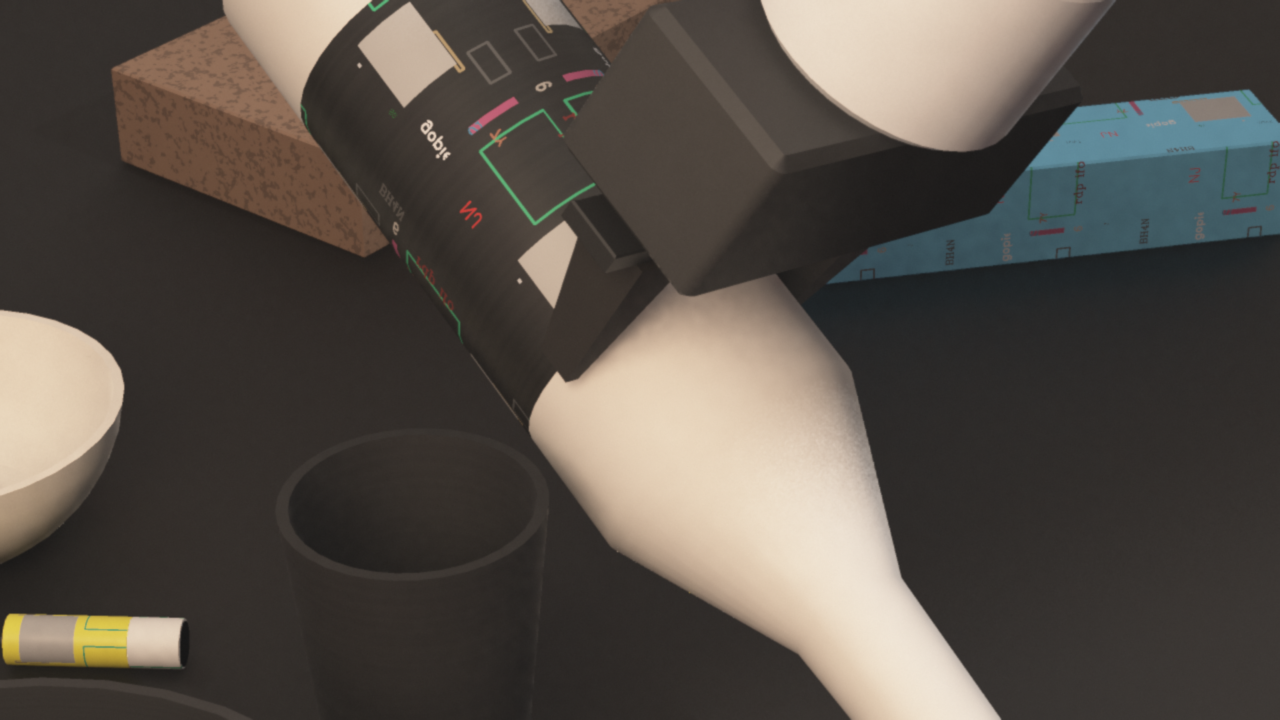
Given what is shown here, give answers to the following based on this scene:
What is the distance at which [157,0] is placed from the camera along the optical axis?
47.45 inches

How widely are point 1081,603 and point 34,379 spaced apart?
1.072 feet

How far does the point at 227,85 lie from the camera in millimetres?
1045

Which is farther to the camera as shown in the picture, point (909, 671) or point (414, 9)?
point (414, 9)

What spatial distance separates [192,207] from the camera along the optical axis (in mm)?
1047

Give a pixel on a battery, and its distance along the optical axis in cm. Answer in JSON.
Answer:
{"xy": [95, 641], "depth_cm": 80.4}

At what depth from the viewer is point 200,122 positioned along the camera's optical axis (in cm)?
103.9

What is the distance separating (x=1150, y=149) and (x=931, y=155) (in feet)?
1.10

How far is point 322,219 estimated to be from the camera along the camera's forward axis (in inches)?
40.09

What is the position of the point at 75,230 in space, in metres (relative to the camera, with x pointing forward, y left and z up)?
(1.033, 0.201, 0.046)

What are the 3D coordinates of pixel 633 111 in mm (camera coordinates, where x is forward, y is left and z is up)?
(655, 1, 56)

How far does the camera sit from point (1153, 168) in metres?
0.99

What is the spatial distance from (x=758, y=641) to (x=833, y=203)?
193 mm

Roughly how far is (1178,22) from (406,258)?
0.51m

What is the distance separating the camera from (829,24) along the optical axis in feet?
2.11

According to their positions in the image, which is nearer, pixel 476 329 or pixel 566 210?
pixel 566 210

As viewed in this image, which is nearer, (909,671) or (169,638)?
(909,671)

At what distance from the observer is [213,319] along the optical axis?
97.8 cm
